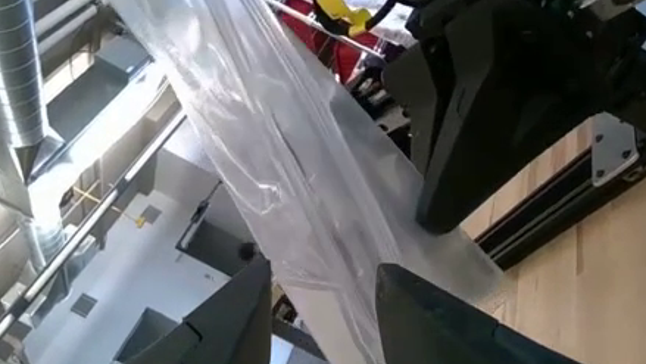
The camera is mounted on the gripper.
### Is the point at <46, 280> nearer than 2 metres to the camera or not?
No.

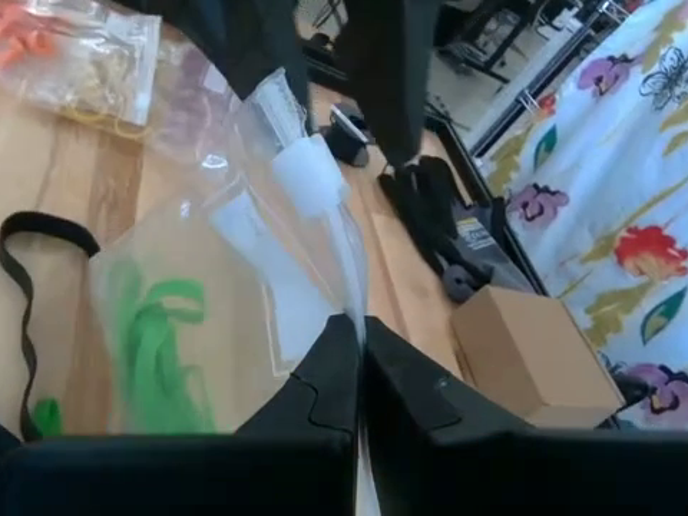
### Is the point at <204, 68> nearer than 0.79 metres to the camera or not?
Yes.

